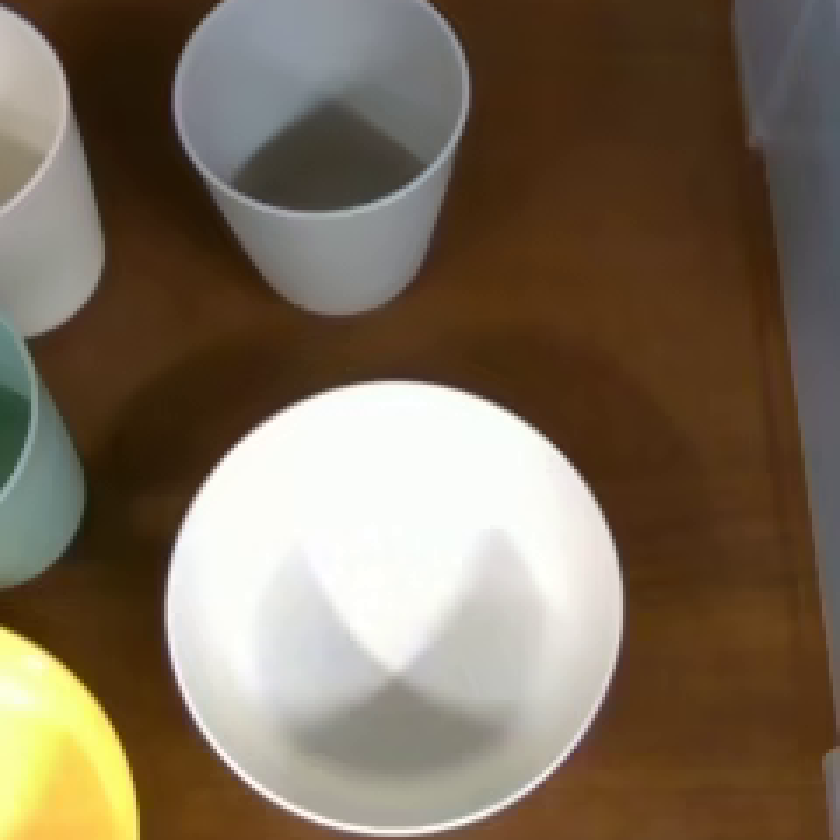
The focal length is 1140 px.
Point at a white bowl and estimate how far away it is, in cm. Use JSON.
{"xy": [397, 586], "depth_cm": 34.5}
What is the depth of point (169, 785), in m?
0.327
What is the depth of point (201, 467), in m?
0.354
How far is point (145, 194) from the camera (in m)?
0.380
